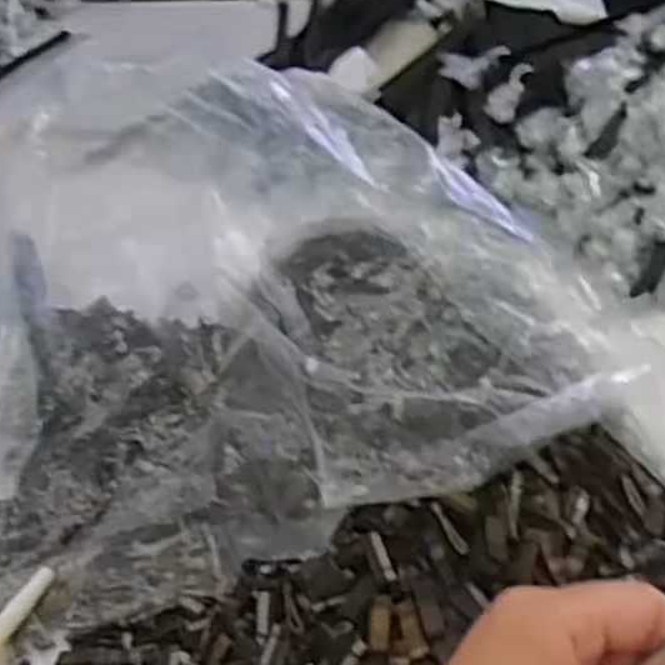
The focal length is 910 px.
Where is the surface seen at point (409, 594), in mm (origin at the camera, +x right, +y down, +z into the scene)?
(38, 129, 440)

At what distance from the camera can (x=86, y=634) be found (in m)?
0.46

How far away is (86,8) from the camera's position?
1330 millimetres

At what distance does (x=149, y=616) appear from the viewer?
0.46 m

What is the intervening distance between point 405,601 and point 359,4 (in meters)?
0.93

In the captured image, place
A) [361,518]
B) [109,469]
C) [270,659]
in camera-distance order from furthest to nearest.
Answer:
[109,469] → [361,518] → [270,659]

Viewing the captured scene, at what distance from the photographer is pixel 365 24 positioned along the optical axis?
1.21m

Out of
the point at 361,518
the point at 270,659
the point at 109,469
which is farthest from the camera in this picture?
the point at 109,469

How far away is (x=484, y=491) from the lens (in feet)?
1.53

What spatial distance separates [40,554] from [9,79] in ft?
2.69

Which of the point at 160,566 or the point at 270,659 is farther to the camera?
the point at 160,566

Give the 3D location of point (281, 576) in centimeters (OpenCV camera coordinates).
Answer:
(-2.6, 12.6, 46.0)

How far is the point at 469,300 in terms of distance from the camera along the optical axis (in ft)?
1.78

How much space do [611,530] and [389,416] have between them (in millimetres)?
130

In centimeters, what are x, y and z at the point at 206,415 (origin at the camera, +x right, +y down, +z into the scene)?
(-7.5, 5.0, 54.1)

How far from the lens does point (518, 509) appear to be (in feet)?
1.52

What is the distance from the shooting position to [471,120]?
2.650ft

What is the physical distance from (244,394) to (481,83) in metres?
0.44

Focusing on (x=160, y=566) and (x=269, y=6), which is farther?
(x=269, y=6)

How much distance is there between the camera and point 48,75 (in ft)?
3.70

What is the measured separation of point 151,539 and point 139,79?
0.72 meters

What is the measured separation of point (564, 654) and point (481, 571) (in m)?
0.14

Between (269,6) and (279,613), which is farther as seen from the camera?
(269,6)
